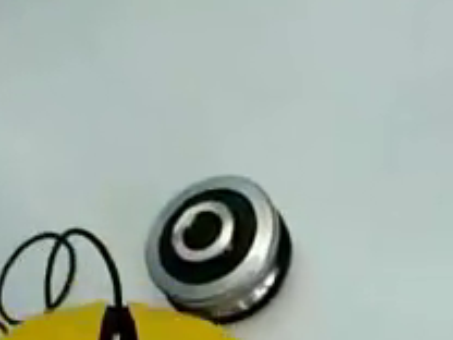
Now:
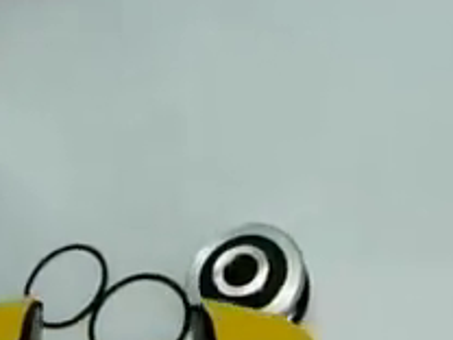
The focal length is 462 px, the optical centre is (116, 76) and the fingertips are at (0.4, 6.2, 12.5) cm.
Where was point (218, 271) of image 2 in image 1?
[178, 235]
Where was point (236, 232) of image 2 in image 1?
[196, 189]
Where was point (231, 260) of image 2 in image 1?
[192, 221]
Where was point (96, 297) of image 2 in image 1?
[66, 284]
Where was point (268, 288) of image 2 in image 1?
[237, 247]
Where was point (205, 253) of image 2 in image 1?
[164, 219]
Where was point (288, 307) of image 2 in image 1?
[261, 267]
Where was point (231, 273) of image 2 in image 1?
[192, 236]
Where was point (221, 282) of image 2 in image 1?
[181, 247]
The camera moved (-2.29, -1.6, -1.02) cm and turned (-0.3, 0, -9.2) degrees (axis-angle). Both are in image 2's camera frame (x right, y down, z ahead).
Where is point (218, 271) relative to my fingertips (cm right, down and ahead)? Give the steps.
In image 1: (178, 235)
Lens distortion: too large to triangulate
Depth by eye ~ 14.6 cm
Right of the camera ~ 3.5 cm
Down from the camera ~ 6.7 cm
From the fingertips = (right, down, depth) - fingertips = (3.5, 6.7, 14.6) - (0.4, 6.2, 12.5) = (3.1, 0.5, 2.1) cm
If I closed now, would that point be between the fingertips? no
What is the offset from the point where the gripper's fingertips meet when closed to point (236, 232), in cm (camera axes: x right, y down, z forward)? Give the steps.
In image 1: (196, 189)
Lens distortion: too large to triangulate
Depth by eye ~ 15.6 cm
Right of the camera ~ 4.3 cm
Down from the camera ~ 5.6 cm
From the fingertips = (right, down, depth) - fingertips = (4.3, 5.6, 15.6) - (0.4, 6.2, 12.5) = (3.9, -0.6, 3.1) cm
If I closed now, would that point be between the fingertips? no
